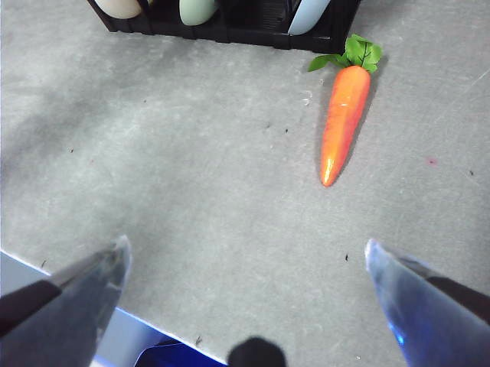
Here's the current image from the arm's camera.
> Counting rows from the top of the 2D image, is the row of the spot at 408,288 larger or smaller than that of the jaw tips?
larger
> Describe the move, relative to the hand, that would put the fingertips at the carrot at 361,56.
right 13 cm, then up 6 cm, then forward 31 cm
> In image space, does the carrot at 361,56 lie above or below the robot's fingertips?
above
